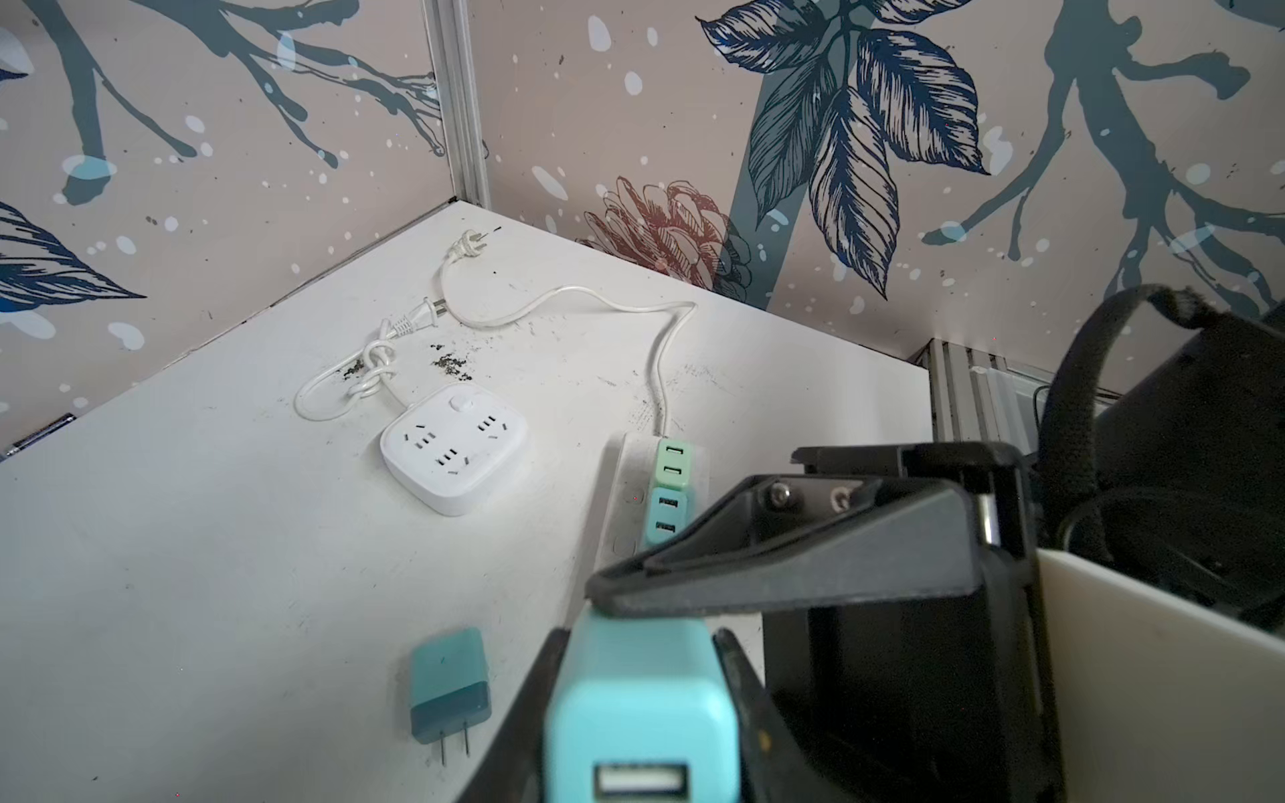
**If the arm reached for the image centre instead of the dark teal plug at (449, 684), which way would it need to shift to reach the dark teal plug at (449, 684), left or right?
A. left
B. right**
A

**Suppose the image is cut down the middle and the two halves trade places. Would the dark teal plug at (449, 684) then sit in the right-hand half?
A. yes
B. no**
A

